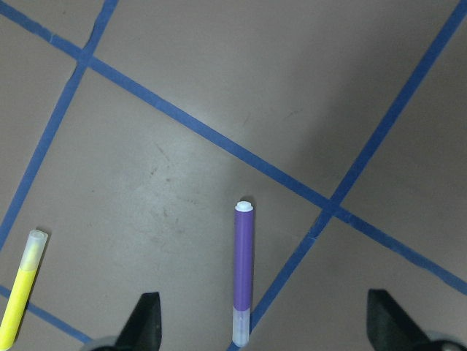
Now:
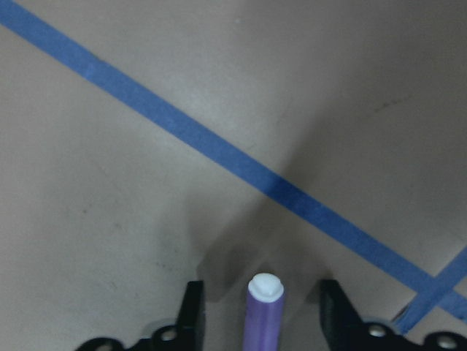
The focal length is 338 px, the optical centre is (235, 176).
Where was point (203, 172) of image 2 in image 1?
[210, 150]
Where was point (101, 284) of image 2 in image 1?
[158, 214]
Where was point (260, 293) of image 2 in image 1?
[241, 208]
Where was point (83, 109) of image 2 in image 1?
[154, 121]
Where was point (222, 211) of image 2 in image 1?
[220, 169]
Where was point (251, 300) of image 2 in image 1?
[236, 213]
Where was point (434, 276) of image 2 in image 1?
[328, 198]
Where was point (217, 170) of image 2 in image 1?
[217, 148]
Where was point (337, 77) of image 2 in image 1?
[269, 102]
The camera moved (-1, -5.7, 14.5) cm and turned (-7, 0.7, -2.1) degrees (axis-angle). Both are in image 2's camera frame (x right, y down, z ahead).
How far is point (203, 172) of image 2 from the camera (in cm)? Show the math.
In image 1: (210, 150)
Lens distortion: small
With the camera's turn undone = (210, 150) rotated by (7, -0.7, 2.1) degrees = (207, 107)
Disparity in y = 107 - 172 = -65 px
Pixels from centre = 107 - 176 = -69 px
Depth = (focal length * move down - pixels from centre * move ahead) / disparity = (338 * (-5.7) - (-69) * 14.5) / (-65) = (-1926.6 - (-1000.5)) / (-65) = -926.1 / (-65) = 14.2 cm
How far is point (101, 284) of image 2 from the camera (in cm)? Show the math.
In image 1: (158, 214)
Lens distortion: small
With the camera's turn undone = (158, 214) rotated by (7, -0.7, 2.1) degrees = (154, 170)
Disparity in y = 170 - 284 = -114 px
Pixels from centre = 170 - 176 = -6 px
Depth = (focal length * move down - pixels from centre * move ahead) / disparity = (338 * (-5.7) - (-6) * 14.5) / (-114) = (-1926.6 - (-87)) / (-114) = -1839.6 / (-114) = 16.1 cm
